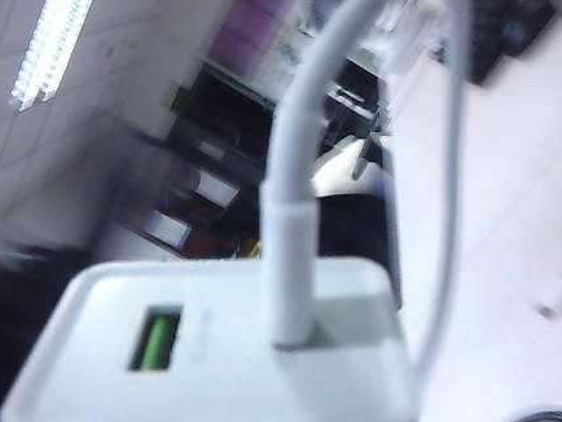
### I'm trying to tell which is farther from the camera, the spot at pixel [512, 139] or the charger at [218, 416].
The spot at pixel [512, 139].

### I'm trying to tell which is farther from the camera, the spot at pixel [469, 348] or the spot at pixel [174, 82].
The spot at pixel [174, 82].

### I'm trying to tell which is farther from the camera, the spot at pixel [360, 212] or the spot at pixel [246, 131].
The spot at pixel [246, 131].

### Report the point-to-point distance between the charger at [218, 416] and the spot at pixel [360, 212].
Around 186.8 cm.

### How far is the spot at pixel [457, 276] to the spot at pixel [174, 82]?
Around 615.2 cm.

